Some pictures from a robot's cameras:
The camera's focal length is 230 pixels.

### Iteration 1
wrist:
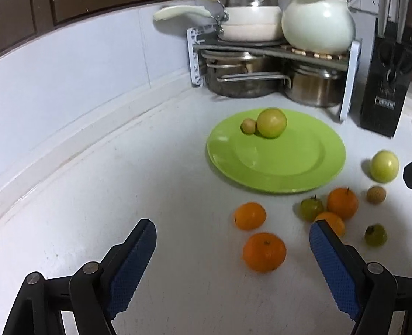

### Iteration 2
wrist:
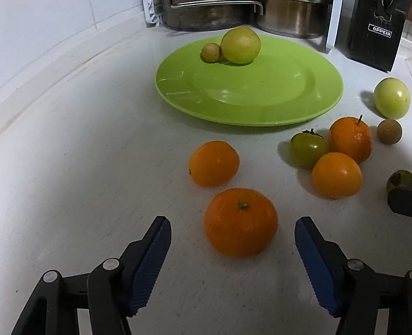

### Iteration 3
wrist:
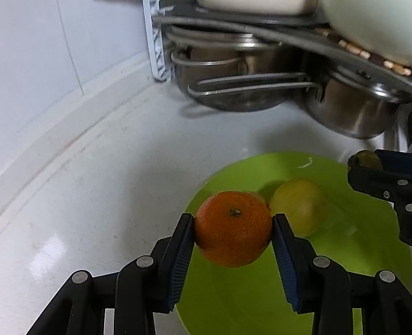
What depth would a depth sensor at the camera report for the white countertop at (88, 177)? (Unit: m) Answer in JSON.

{"answer_m": 0.246}

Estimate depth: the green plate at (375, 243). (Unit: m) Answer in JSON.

{"answer_m": 0.159}

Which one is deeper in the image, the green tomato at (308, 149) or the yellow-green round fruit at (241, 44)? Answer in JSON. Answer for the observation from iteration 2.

{"answer": "yellow-green round fruit"}

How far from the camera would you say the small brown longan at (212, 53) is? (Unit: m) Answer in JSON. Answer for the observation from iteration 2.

{"answer_m": 0.264}

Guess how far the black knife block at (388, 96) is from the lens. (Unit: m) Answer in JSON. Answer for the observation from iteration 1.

{"answer_m": 0.306}

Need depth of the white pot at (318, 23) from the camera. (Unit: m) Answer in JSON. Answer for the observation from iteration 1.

{"answer_m": 0.301}

